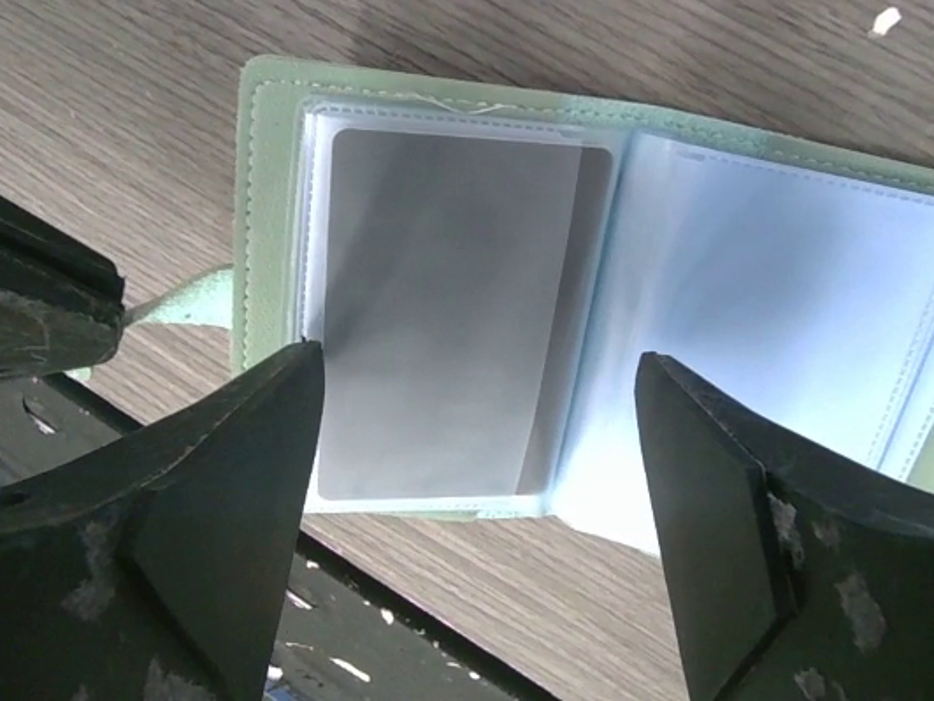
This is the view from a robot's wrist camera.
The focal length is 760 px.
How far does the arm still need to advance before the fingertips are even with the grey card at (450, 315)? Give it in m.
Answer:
Close to 0.011 metres.
